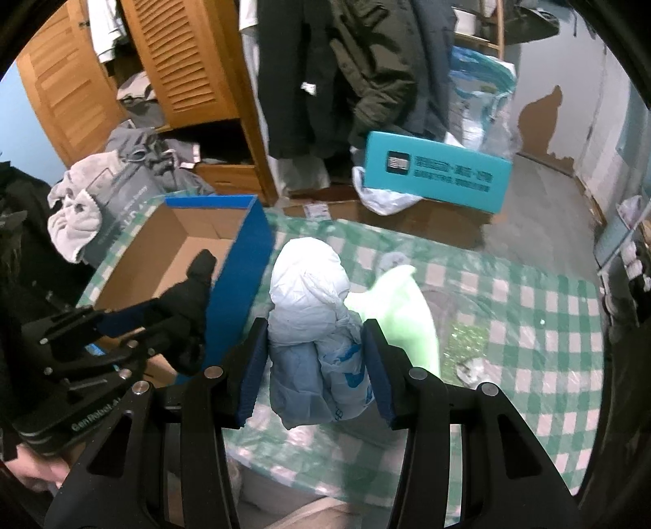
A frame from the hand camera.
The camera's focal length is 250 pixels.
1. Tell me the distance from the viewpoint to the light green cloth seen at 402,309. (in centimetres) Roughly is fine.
Around 29 centimetres.
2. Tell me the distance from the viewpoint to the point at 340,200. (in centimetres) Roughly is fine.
Around 80 centimetres.
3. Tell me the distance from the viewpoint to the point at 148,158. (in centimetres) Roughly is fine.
Around 79 centimetres.
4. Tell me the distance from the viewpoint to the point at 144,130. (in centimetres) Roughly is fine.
Around 72 centimetres.
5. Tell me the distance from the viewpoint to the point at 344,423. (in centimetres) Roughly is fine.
Around 26 centimetres.
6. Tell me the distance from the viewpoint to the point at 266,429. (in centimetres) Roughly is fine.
Around 26 centimetres.
